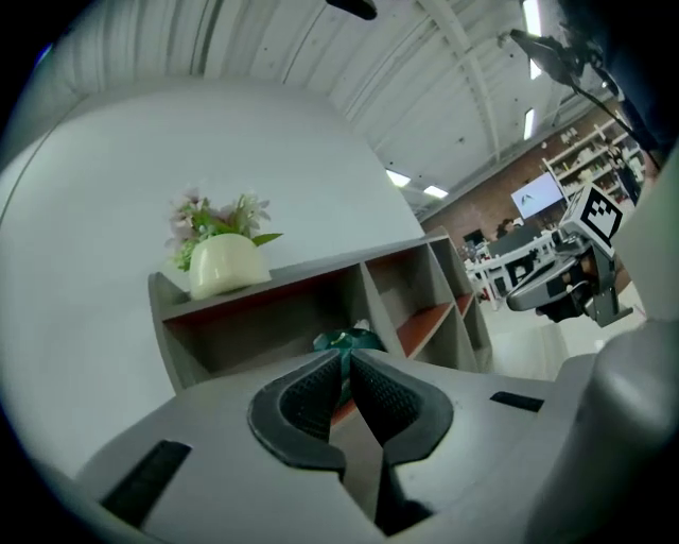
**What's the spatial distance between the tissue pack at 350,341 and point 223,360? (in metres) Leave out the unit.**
0.226

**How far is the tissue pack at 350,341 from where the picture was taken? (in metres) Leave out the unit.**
0.239

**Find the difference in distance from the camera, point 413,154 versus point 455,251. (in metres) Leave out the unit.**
1.506

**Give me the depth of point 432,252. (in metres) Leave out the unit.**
0.462

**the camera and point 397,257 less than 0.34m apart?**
No.

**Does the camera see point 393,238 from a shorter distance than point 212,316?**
No.

